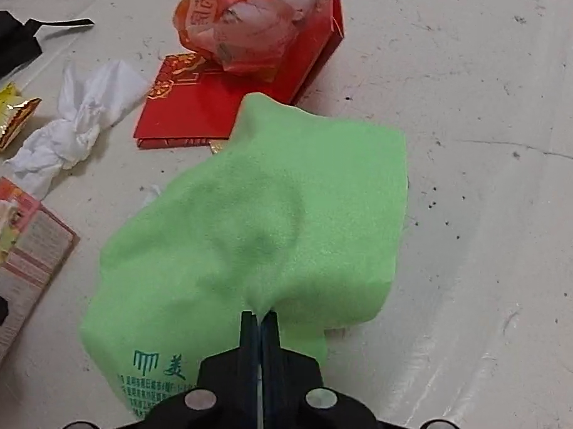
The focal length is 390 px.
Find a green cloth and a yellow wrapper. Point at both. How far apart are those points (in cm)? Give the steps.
Green cloth: at (289, 222), depth ≈ 12.1 cm
Yellow wrapper: at (7, 112), depth ≈ 22.9 cm
Offset in the image plane ≈ 20.8 cm
Depth offset = 22.9 − 12.1 = 10.8 cm
Straight-line distance = √(offset in the image plane² + depth offset²) = √(20.8² + 10.8²) = 23.4 cm
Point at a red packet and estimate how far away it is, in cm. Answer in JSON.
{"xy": [191, 106], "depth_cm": 22.8}
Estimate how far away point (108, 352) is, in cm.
13.5
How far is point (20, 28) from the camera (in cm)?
27.6
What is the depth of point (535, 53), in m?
0.208
